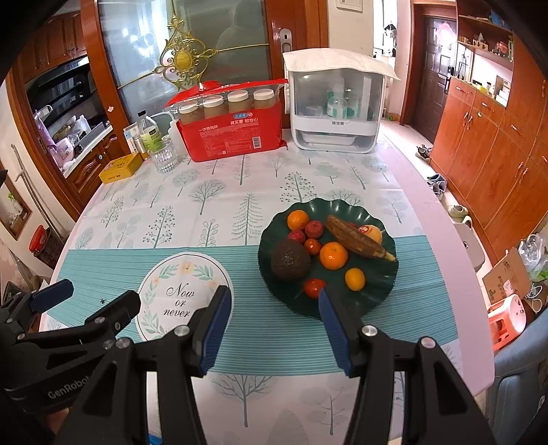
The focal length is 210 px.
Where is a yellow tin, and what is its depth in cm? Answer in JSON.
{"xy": [121, 168], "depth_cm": 58.2}
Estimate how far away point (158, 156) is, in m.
0.55
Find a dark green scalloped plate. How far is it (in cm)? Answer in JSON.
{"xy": [373, 301], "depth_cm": 28.0}
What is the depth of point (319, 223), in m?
0.37
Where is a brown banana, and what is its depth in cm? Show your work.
Location: (356, 240)
Opposite edges: (351, 252), (365, 233)
Size in pixels = √((365 − 351)² + (252 − 233)²) = 24 px
Physical size ≈ 3.5 cm
Depth = focal length × physical size ÷ size in pixels = 210 × 3.5 ÷ 24 = 30.6 cm
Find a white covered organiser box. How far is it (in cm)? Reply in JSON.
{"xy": [337, 113], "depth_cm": 47.0}
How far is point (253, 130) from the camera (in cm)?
52.3
